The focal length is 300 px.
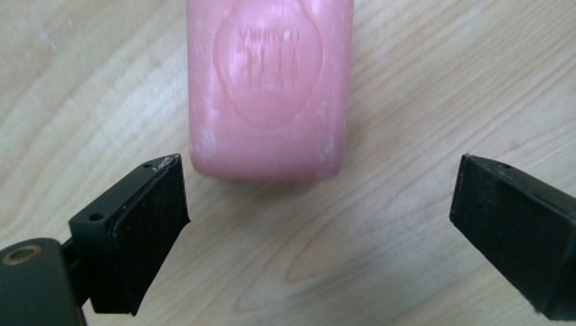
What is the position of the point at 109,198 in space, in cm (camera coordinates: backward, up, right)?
(-6.8, -0.8, -4.1)

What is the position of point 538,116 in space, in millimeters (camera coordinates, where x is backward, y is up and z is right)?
(-126, 20, 108)

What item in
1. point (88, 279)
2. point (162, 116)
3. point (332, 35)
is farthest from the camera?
point (162, 116)

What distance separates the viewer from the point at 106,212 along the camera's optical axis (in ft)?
0.203

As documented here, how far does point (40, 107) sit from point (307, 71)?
113 mm

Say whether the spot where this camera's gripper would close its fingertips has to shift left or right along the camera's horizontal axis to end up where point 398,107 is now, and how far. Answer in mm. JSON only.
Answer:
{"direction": "right", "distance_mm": 37}

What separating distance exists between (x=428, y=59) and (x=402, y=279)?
0.329 feet

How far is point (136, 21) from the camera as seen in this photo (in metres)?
0.115

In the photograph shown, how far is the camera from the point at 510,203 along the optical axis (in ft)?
0.236

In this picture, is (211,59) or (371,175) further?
(371,175)

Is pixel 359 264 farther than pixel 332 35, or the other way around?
pixel 359 264

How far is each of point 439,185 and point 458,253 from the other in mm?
36

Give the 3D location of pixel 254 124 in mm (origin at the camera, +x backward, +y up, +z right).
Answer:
(-91, 12, -10)

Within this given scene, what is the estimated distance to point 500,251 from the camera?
7.6 cm

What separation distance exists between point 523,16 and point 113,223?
6.32 inches

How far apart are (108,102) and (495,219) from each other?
142mm

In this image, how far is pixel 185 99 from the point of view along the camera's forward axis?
121 millimetres

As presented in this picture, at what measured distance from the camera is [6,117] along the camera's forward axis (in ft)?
0.398

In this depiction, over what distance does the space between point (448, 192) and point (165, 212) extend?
0.386 feet

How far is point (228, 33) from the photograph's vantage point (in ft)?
0.285

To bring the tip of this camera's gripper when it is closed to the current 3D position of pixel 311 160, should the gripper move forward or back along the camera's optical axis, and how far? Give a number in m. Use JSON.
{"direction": "back", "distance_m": 0.021}

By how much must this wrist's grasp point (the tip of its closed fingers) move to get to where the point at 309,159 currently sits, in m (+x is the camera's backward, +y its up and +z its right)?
(0.021, 0.009, -0.003)

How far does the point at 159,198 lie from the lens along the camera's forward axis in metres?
0.079

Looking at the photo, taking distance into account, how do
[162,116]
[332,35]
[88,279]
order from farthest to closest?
[162,116], [332,35], [88,279]

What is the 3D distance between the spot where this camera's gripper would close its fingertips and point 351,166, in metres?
0.025

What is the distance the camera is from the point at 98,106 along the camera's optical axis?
121 millimetres
